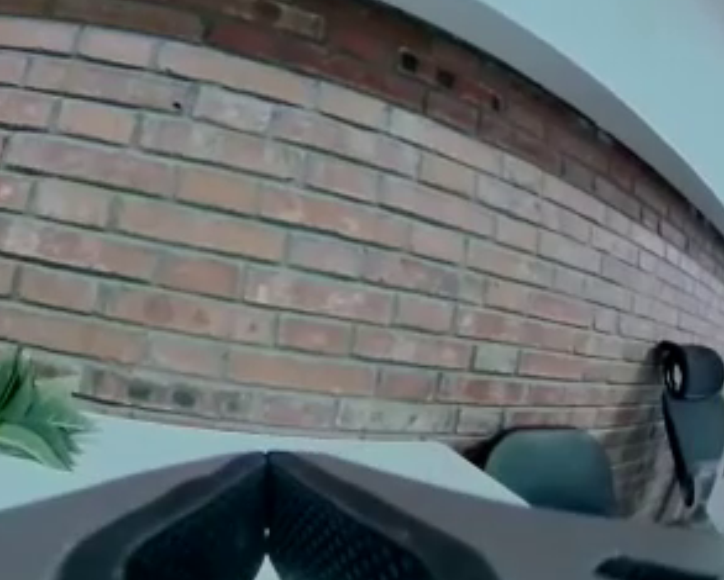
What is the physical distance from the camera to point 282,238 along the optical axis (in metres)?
0.498

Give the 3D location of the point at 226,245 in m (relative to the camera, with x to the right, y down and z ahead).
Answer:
(-0.176, -0.059, 0.464)

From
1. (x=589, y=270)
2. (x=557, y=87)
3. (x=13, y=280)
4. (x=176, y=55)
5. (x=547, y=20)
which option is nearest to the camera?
(x=13, y=280)

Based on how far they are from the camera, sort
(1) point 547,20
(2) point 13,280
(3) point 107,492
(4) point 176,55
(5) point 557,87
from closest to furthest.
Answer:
(3) point 107,492
(2) point 13,280
(4) point 176,55
(1) point 547,20
(5) point 557,87

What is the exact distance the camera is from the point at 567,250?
0.759 meters

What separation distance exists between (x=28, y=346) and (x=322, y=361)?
41.1cm

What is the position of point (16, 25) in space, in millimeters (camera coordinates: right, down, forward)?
(-450, -375, 299)

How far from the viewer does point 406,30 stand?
560 millimetres

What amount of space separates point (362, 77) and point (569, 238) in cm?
52.7

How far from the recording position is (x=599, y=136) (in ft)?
2.622

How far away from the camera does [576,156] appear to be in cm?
76.2

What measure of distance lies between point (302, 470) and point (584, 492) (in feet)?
2.861

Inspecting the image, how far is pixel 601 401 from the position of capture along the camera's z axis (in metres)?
0.879

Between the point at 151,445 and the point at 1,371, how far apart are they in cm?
19.5

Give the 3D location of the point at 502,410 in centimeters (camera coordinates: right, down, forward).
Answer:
(27.5, 22.9, 71.4)

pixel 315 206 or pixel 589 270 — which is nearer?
pixel 315 206

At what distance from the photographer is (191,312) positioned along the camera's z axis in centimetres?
45.1

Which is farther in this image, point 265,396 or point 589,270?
point 589,270

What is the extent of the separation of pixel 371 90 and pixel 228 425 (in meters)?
0.544

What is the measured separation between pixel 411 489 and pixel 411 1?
24.36 inches

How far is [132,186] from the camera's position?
0.403m

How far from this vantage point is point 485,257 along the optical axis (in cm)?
65.8

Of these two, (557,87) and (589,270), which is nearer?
(557,87)
